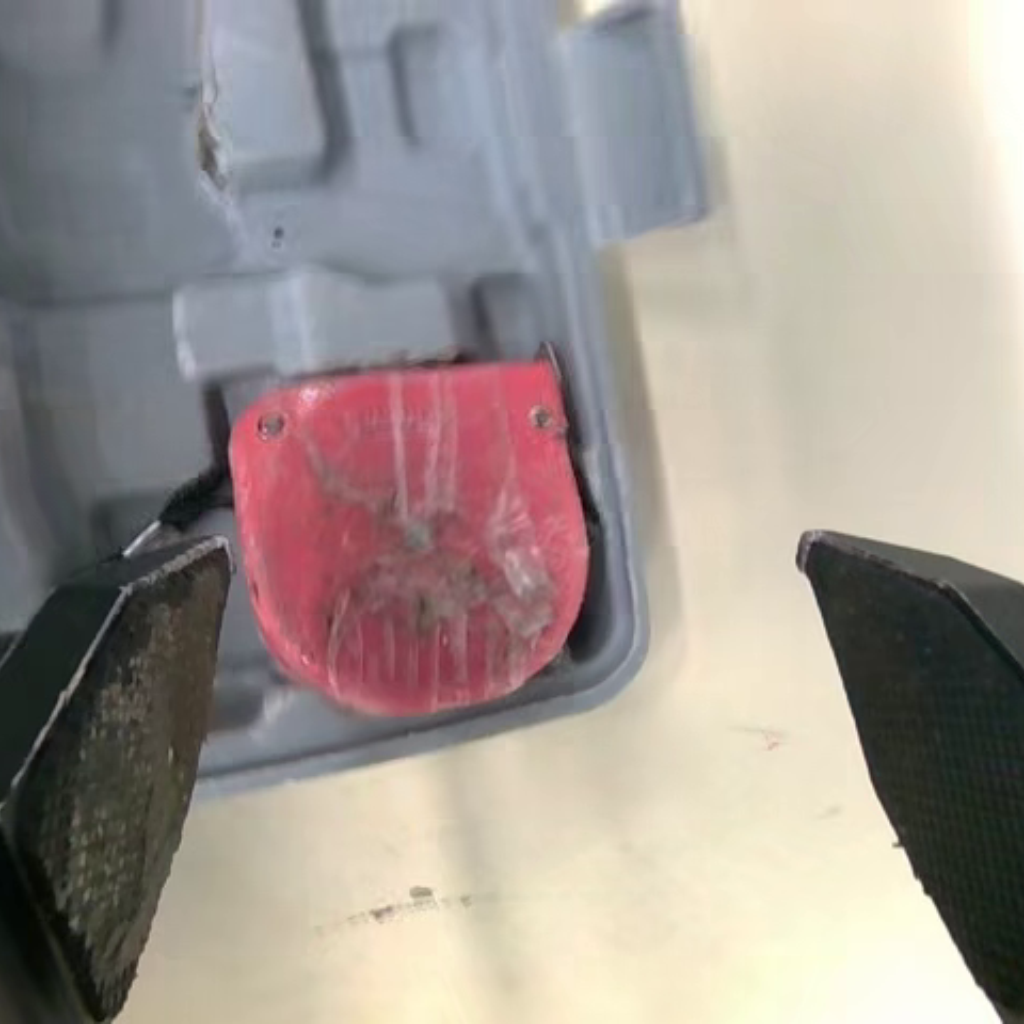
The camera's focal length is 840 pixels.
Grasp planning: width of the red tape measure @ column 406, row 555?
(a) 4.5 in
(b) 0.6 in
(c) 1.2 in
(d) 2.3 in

d

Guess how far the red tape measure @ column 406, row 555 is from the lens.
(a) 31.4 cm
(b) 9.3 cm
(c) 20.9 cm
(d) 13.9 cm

d

